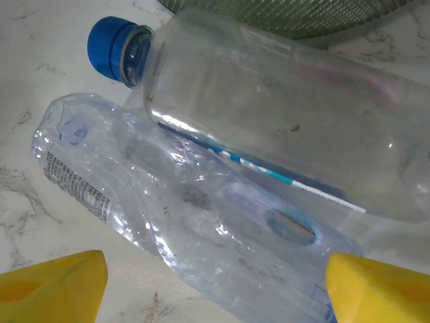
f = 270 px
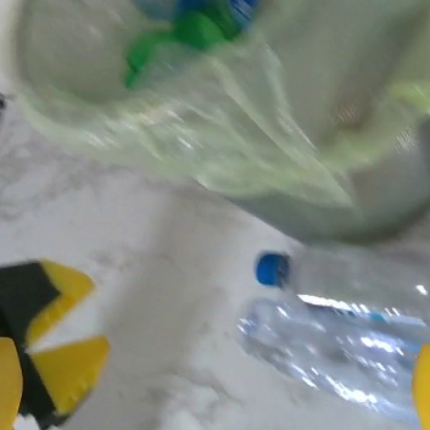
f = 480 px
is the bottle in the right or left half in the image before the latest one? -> right
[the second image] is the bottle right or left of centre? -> right
